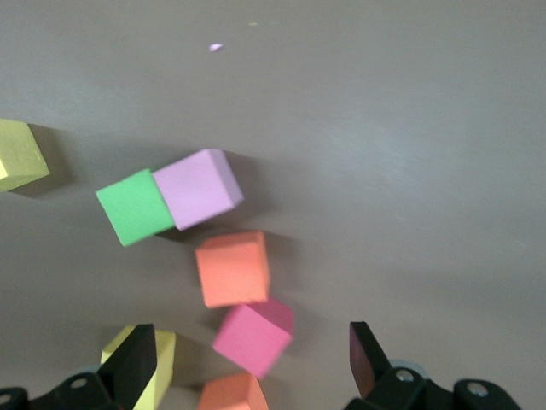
Does pushing the gripper 0.1 m ahead make its fingertips undershoot the yellow cube at (23, 166)? Write 1 for yes and 0 for no.

1

Looking at this photo, which direction (right or left) should the gripper shift to avoid the yellow cube at (23, 166)?

right

In the wrist camera image, does the yellow cube at (23, 166) need to be moved right or left to be at the orange block at (235, 392)?

right

Left or right: which lateral move takes the gripper toward the mauve-pink block at (198, 185)?

left

